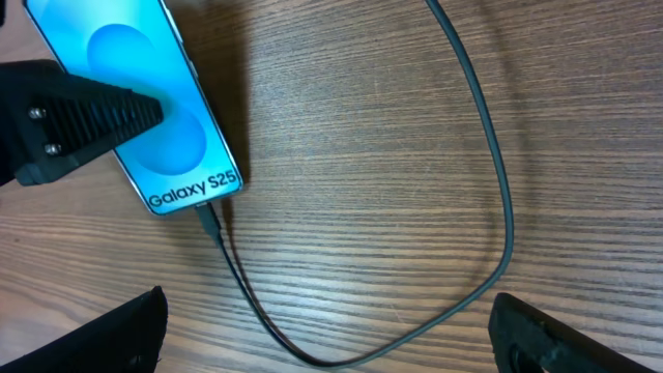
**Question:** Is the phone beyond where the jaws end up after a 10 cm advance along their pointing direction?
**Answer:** Yes

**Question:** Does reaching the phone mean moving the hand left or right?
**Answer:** left

